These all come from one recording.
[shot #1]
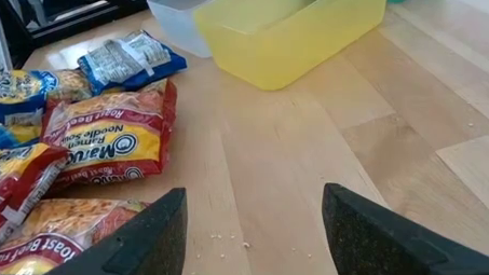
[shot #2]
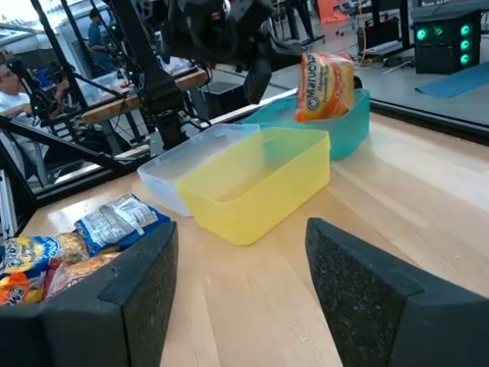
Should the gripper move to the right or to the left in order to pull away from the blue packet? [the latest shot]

Right.

